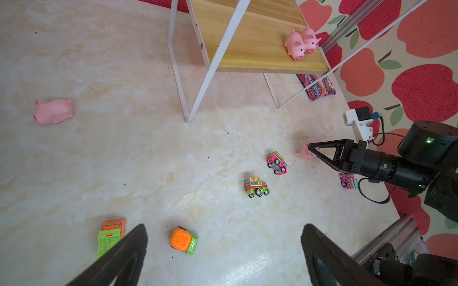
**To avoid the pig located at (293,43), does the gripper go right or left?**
left

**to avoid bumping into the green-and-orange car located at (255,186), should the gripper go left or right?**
left

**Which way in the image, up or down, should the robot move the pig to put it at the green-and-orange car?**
down

